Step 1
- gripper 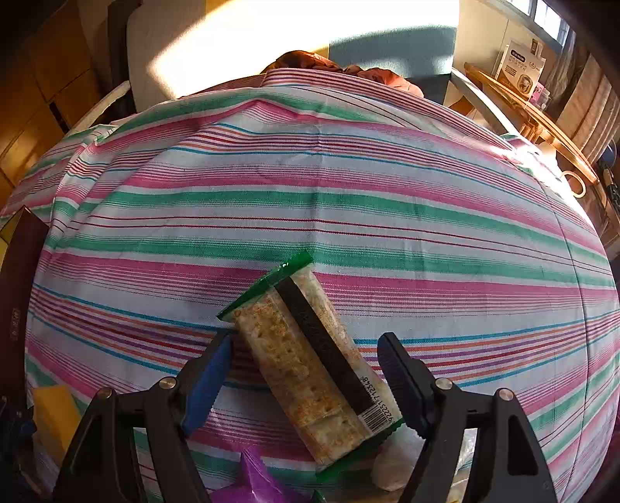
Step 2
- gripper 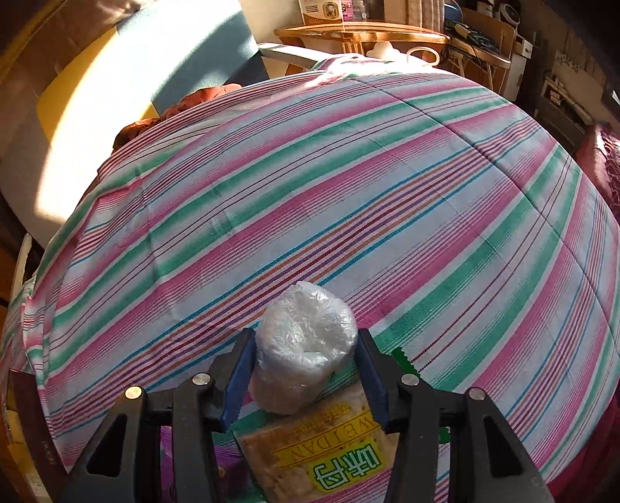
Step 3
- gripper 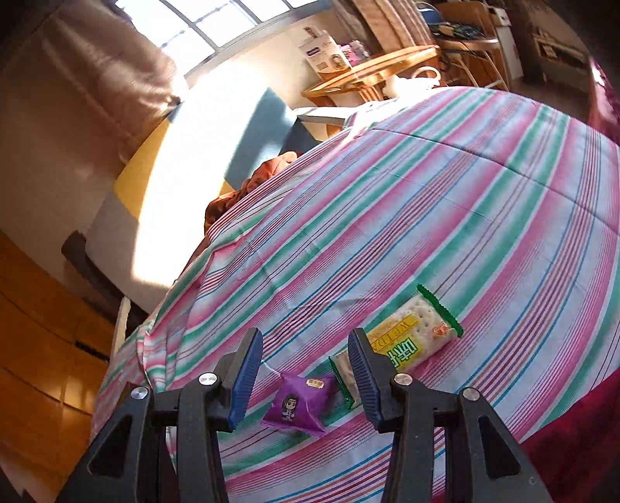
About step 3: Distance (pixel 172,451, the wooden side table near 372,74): 109.1 cm
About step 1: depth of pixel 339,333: 10.4 cm
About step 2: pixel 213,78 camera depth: 51.5 cm
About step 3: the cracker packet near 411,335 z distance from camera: 16.4 cm
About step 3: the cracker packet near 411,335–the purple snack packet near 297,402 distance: 10.5 cm
